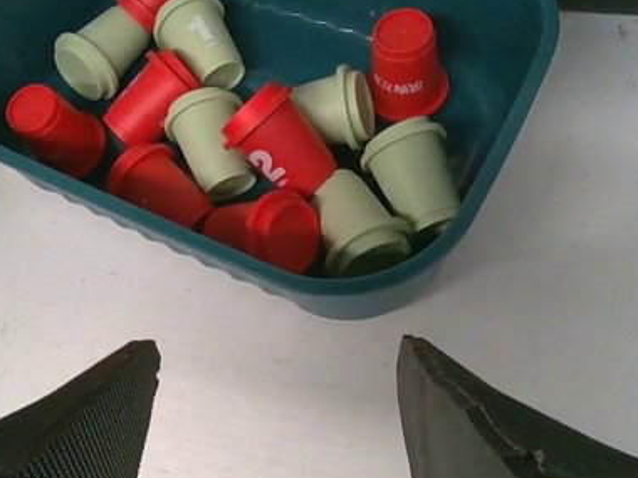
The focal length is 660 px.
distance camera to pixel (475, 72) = 12.2 in
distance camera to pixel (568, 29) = 12.8 in
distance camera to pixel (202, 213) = 11.0 in
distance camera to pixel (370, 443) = 9.9 in
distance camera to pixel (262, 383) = 10.5 in
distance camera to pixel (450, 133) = 11.9 in
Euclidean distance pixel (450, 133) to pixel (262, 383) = 5.4 in
